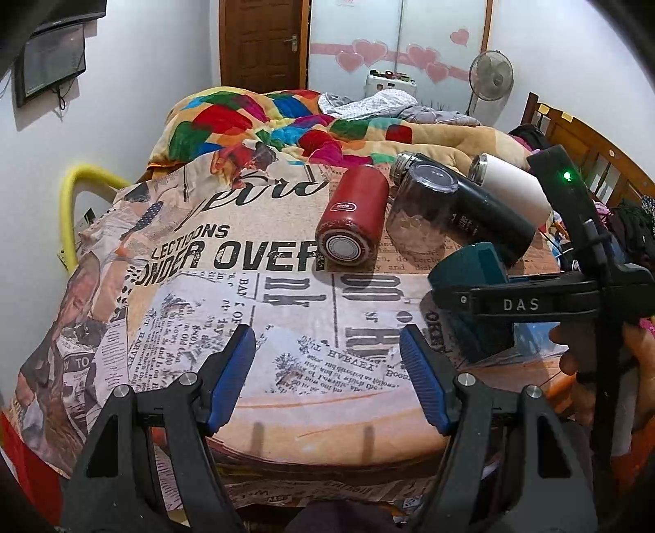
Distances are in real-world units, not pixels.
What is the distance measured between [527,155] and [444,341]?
769mm

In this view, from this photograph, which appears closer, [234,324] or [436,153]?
[234,324]

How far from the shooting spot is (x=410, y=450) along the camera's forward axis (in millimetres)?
148

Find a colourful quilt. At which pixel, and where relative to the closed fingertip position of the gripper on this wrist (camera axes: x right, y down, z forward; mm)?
(265, 123), offset (-208, -500, 591)

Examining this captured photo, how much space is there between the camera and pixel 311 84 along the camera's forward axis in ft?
5.557

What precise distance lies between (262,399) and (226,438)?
45 millimetres

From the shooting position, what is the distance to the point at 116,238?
1.102ft

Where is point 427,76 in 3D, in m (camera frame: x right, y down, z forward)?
(0.833, -1.593, 1.573)

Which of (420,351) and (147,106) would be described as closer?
(420,351)

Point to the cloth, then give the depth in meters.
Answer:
[286,328], 0.211 meters

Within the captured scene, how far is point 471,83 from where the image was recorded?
1205 mm

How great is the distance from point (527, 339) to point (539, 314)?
158 millimetres

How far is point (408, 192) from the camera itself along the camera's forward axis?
0.243 meters

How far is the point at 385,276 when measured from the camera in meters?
0.250

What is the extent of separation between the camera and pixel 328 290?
238 mm

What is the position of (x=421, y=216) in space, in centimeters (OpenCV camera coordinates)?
(9.4, -4.9, 24.3)

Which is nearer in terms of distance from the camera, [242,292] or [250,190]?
[242,292]

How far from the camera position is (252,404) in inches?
6.56

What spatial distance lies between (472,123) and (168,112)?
1993mm
